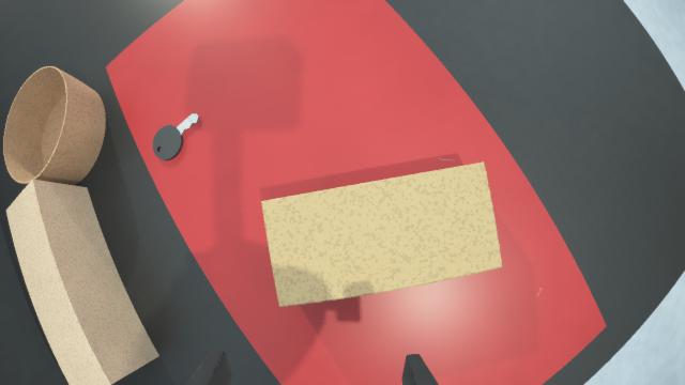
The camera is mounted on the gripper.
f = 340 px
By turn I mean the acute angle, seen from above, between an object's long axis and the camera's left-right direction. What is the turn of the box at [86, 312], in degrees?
60
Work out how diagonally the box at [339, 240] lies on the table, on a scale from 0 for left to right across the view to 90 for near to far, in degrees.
10
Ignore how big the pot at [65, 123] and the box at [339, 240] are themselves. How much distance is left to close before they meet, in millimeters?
169
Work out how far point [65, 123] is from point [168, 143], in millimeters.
87
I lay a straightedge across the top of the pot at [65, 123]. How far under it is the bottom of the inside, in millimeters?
48
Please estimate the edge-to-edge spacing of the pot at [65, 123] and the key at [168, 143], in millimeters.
60
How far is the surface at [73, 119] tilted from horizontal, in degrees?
89
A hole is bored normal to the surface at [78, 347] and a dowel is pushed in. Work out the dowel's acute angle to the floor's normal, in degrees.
0
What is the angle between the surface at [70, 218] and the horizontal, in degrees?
90
